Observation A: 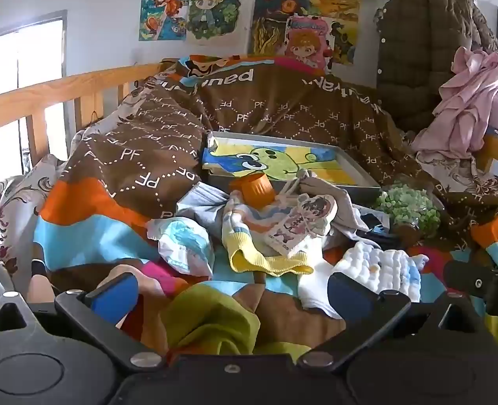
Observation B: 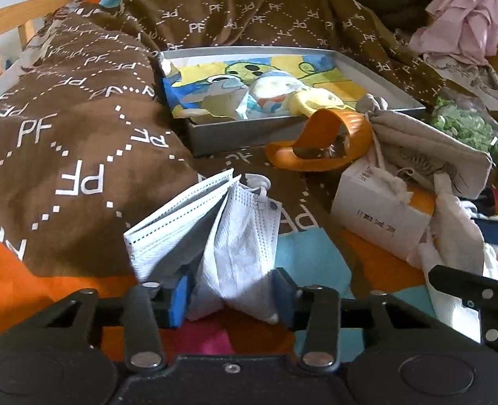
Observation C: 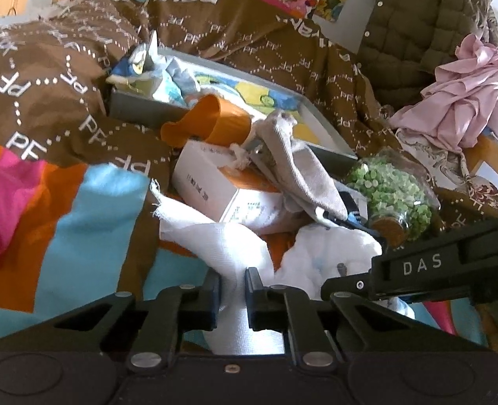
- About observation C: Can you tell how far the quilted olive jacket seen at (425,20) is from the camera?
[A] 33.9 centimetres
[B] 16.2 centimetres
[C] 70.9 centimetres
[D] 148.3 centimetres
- [C]
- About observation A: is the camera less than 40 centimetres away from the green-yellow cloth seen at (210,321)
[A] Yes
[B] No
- [A]
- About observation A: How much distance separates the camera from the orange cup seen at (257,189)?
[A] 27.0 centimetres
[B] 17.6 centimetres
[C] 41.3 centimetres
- [C]
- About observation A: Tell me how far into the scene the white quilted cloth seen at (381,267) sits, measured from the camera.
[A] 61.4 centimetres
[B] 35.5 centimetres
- [B]
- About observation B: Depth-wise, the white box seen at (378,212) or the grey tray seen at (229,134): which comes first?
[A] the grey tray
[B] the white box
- [B]
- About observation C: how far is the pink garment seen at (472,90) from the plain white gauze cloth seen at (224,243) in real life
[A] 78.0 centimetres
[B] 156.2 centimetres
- [A]
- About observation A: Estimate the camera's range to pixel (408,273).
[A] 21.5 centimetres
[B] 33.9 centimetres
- [B]
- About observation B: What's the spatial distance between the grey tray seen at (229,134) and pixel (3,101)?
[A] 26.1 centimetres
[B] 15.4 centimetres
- [A]
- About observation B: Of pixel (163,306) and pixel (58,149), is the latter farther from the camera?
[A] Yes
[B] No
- [A]
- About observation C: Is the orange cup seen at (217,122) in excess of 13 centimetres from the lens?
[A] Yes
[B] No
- [A]
